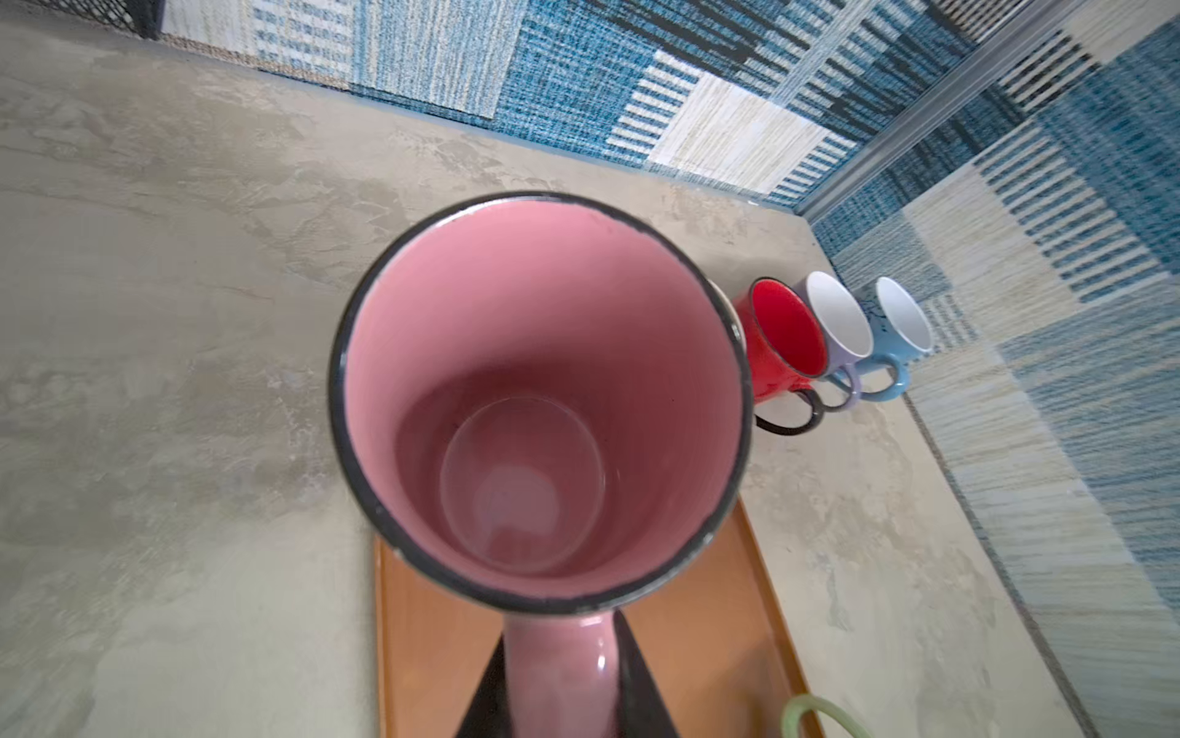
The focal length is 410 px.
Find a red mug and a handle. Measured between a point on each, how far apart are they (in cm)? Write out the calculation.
Red mug: at (784, 334), depth ≈ 37.4 cm
Handle: at (559, 652), depth ≈ 6.4 cm
Offset in the image plane ≈ 20.9 cm
Depth offset = 37.4 - 6.4 = 31.0 cm
Distance = sqrt(offset in the image plane^2 + depth offset^2) = sqrt(20.9^2 + 31.0^2) = 37.4 cm
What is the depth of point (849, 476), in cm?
43.2
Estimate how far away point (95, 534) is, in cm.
17.5
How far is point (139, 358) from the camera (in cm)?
20.7
